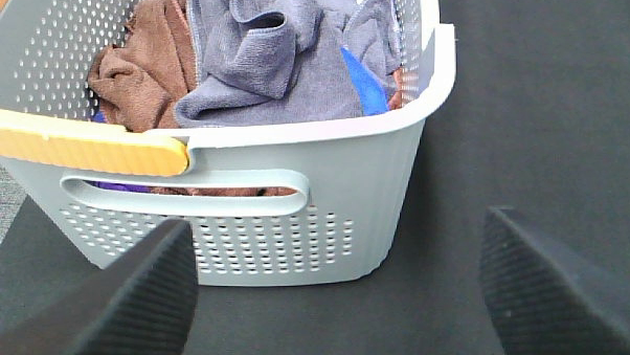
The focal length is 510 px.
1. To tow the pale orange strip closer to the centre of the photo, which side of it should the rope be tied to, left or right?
right
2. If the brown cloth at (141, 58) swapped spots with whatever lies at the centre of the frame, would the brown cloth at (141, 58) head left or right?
right
